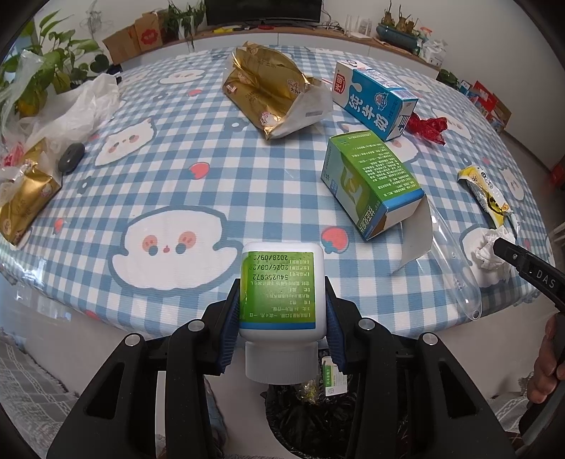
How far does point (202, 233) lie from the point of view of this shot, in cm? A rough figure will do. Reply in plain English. Point (202, 233) is at a depth of 17 cm.
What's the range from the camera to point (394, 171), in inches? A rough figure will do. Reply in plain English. Seen from the camera, point (394, 171) lies at a depth of 6 in.
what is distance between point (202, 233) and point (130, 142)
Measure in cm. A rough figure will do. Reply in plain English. The segment joining point (202, 233) and point (130, 142) has a length of 19 cm.
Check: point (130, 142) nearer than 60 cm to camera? Yes.
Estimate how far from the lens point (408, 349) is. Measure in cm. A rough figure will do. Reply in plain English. The camera sees point (408, 349) at a depth of 6 cm.
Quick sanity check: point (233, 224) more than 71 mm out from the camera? Yes.
